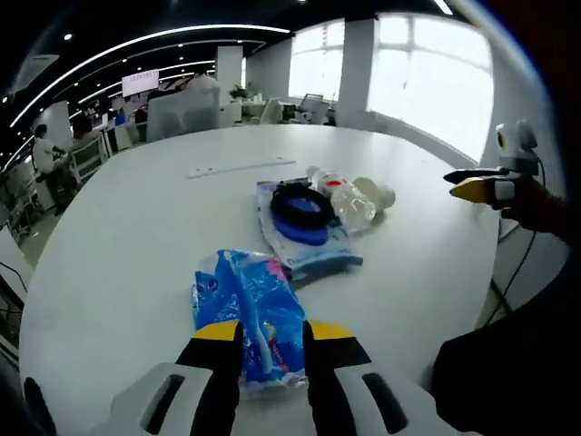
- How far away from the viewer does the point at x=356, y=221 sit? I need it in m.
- 0.295 m
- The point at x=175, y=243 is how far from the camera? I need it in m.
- 0.265 m
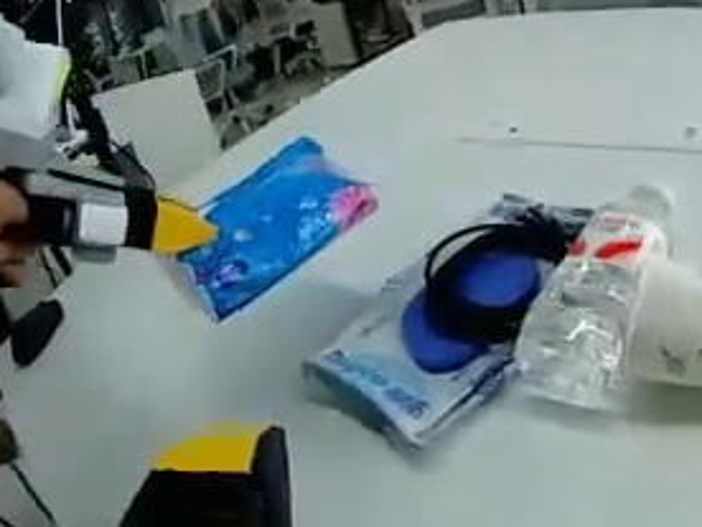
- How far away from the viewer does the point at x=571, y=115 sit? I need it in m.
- 0.564 m
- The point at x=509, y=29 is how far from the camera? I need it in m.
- 0.974 m
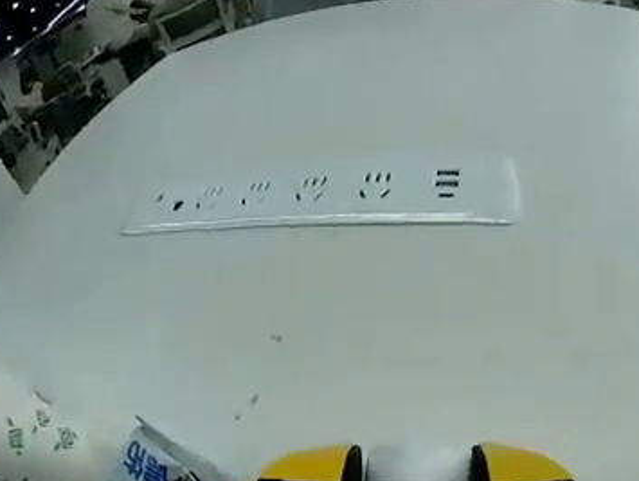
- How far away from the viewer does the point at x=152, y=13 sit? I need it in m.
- 2.134 m
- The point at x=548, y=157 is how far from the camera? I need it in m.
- 0.213 m
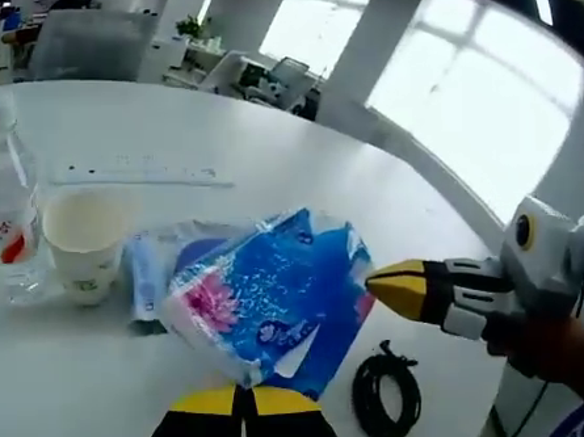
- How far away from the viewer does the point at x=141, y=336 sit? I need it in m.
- 0.193 m
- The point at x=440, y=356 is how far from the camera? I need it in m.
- 0.326 m
